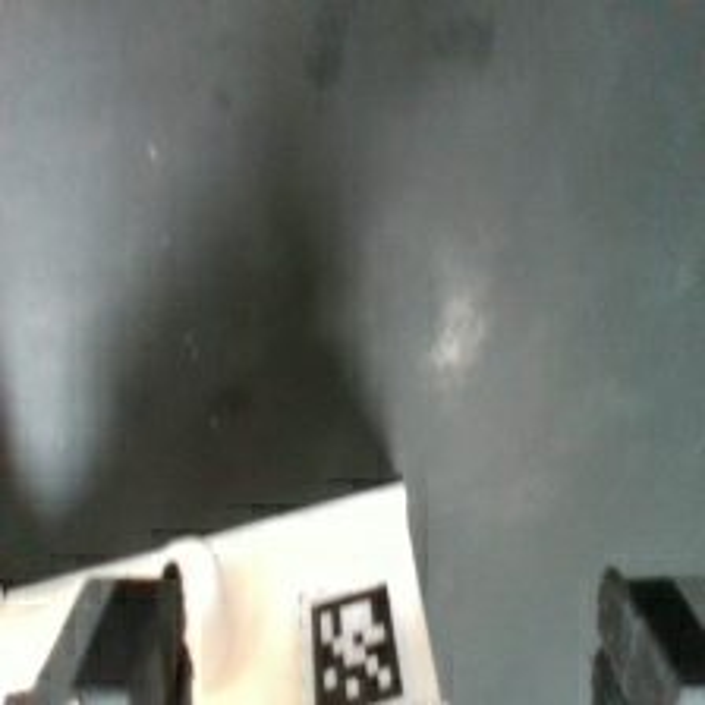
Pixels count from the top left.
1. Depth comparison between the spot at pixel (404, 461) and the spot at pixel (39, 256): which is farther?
The spot at pixel (404, 461).
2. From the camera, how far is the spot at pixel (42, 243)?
11.4cm.
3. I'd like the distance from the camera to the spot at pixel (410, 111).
11.6cm.
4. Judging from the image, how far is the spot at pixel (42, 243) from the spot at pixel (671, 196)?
15.6cm.
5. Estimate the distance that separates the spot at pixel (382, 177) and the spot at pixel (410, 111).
1.1cm.
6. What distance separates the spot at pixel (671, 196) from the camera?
13.2cm.
